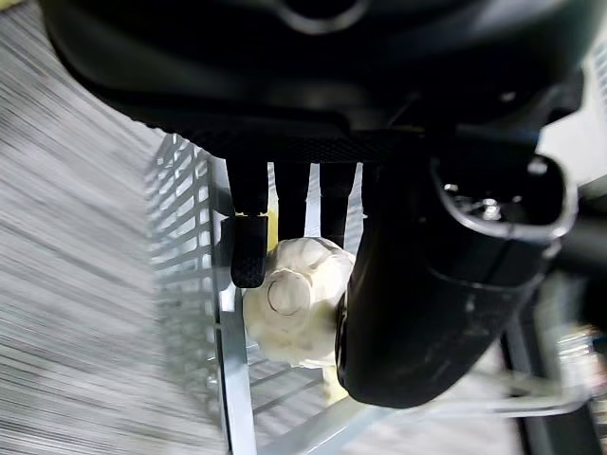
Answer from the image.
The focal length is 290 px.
Input: Depth comparison between the surface at (x=301, y=349) and the surface at (x=326, y=99): which is farther?
[1] the surface at (x=326, y=99)
[2] the surface at (x=301, y=349)
Output: 2
Input: How far are the surface at (x=326, y=99) and the surface at (x=388, y=111) from each other (cm)?
Output: 1.2 centimetres
Input: Compute the depth of the surface at (x=374, y=392) in camera coordinates.
[1] 9.2 centimetres
[2] 2.5 centimetres
[3] 3.8 centimetres
[4] 5.9 centimetres
Output: 1
Input: Estimate the true distance between the surface at (x=328, y=303) and the surface at (x=388, y=376).
[1] 13.0 centimetres
[2] 3.9 centimetres
[3] 7.1 centimetres
Output: 2
Input: What's the depth of the surface at (x=388, y=376) in this frame?
[1] 8.6 centimetres
[2] 17.9 centimetres
Output: 1
Input: Who is nearer to the camera, the surface at (x=451, y=50) or the surface at (x=328, y=303)?
[1] the surface at (x=451, y=50)
[2] the surface at (x=328, y=303)
Output: 1
Input: How far away from the viewer does the surface at (x=388, y=111) sit?
[1] 3.0 centimetres
[2] 1.7 centimetres
[3] 1.0 centimetres
[4] 5.2 centimetres
Output: 4
